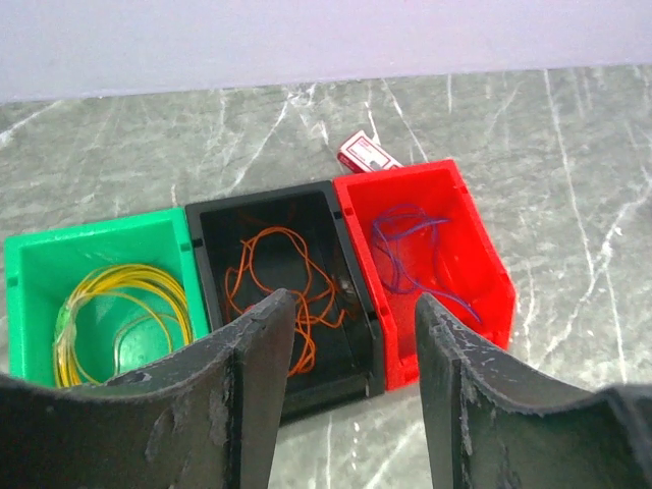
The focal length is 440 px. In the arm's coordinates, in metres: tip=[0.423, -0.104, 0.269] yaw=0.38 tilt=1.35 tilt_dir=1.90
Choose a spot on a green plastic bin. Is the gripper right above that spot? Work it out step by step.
Green plastic bin: pixel (50, 257)
Spot straight below the gripper: (308, 390)
Gap right in the image ≈ -0.197 m
Gap up in the image ≈ 0.083 m
Image right, in the arm's axes = (cos(yaw), sin(yaw)) = (cos(0.38), sin(0.38)) = (0.929, 0.371)
Image up, in the arm's axes = (-sin(yaw), cos(yaw)) = (-0.371, 0.929)
Move = gap right · image right + gap up · image up = -0.197 · (0.929, 0.371) + 0.083 · (-0.371, 0.929) = (-0.214, 0.004) m
Goal = tip + move = (0.423, -0.104) + (-0.214, 0.004) = (0.209, -0.100) m
Length of the move = √((-0.214)² + 0.004²) = 0.214 m
Lined up (within 0.02 m)? 0.214 ≥ 0.02, so no
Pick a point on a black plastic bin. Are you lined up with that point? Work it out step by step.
Black plastic bin: pixel (344, 379)
Spot straight below the gripper: (308, 390)
Gap right in the image ≈ 0.027 m
Gap up in the image ≈ 0.009 m
Image right, in the arm's axes = (cos(yaw), sin(yaw)) = (cos(0.38), sin(0.38)) = (0.929, 0.371)
Image up, in the arm's axes = (-sin(yaw), cos(yaw)) = (-0.371, 0.929)
Move = gap right · image right + gap up · image up = 0.027 · (0.929, 0.371) + 0.009 · (-0.371, 0.929) = (0.022, 0.018) m
Goal = tip + move = (0.423, -0.104) + (0.022, 0.018) = (0.445, -0.086) m
Length of the move = √(0.022² + 0.018²) = 0.028 m
Lined up (within 0.02 m)? 0.028 ≥ 0.02, so no
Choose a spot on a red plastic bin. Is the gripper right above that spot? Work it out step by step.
Red plastic bin: pixel (425, 185)
Spot straight below the gripper: (308, 390)
Gap right in the image ≈ 0.096 m
Gap up in the image ≈ 0.189 m
Image right, in the arm's axes = (cos(yaw), sin(yaw)) = (cos(0.38), sin(0.38)) = (0.929, 0.371)
Image up, in the arm's axes = (-sin(yaw), cos(yaw)) = (-0.371, 0.929)
Move = gap right · image right + gap up · image up = 0.096 · (0.929, 0.371) + 0.189 · (-0.371, 0.929) = (0.019, 0.211) m
Goal = tip + move = (0.423, -0.104) + (0.019, 0.211) = (0.442, 0.107) m
Length of the move = √(0.019² + 0.211²) = 0.212 m
Lined up (within 0.02 m)? 0.212 ≥ 0.02, so no
